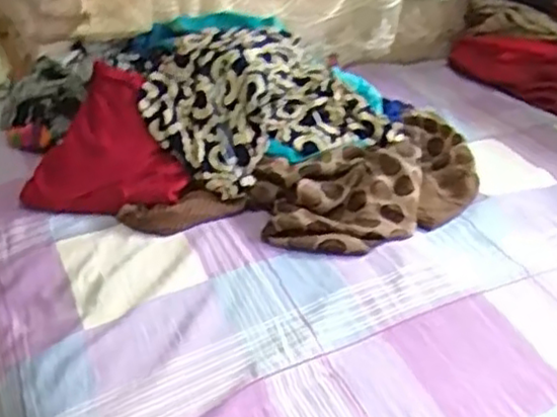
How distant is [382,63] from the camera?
134.2 cm

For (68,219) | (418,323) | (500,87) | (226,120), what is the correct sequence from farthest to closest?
(500,87)
(226,120)
(68,219)
(418,323)

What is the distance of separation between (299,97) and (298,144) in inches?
2.96

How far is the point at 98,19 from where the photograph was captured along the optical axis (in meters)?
1.018

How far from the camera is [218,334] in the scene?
70.9cm

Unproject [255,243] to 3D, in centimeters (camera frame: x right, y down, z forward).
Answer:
(-2.7, 4.1, 84.2)

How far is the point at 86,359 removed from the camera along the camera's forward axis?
66.0 centimetres

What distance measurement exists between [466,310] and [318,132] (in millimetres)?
325

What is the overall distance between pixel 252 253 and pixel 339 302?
124 mm

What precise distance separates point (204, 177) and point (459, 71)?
72.9 cm

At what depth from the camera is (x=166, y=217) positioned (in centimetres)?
83.2

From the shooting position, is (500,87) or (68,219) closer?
(68,219)

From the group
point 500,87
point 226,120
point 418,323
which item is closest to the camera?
point 418,323

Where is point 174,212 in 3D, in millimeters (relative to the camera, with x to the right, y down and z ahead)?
(-123, 4, 841)

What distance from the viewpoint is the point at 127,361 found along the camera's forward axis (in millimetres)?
665

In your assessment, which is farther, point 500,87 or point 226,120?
point 500,87

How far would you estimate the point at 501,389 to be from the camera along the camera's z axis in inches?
26.92

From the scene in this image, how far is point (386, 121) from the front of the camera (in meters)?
1.016

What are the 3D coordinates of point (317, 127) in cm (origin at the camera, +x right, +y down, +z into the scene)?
(5.3, -11.1, 96.9)

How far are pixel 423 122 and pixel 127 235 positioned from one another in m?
0.519

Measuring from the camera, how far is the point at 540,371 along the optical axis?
2.334 feet

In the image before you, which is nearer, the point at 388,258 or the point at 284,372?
the point at 284,372

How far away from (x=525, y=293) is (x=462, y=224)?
0.428ft
